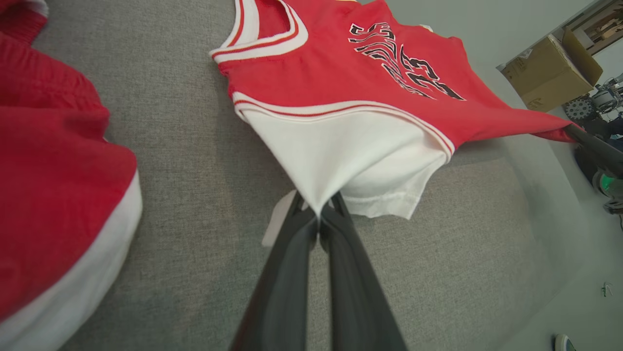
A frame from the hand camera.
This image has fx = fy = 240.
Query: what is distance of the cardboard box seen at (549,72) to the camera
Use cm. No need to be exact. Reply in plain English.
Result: Approximately 86 cm.
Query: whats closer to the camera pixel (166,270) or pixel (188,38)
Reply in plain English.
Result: Pixel (166,270) is closer.
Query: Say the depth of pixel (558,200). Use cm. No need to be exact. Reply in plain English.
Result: It's 38 cm away.
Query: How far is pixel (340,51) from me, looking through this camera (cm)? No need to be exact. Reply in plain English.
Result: 22 cm.
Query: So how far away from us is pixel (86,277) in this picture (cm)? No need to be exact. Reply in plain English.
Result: It's roughly 8 cm from the lens.
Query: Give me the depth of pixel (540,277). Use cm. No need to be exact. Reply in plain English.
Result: Around 28 cm.
